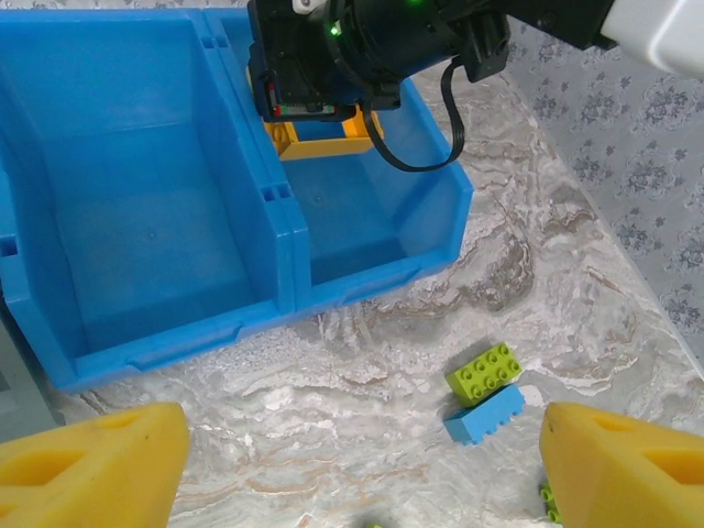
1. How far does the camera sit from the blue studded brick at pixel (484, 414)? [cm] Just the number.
34.9
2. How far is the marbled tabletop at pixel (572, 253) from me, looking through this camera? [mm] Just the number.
499
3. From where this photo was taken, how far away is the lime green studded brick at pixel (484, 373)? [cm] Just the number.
37.7
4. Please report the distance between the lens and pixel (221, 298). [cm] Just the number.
35.3
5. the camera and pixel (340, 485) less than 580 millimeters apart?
yes
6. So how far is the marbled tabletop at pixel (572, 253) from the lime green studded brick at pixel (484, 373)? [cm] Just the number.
21.4
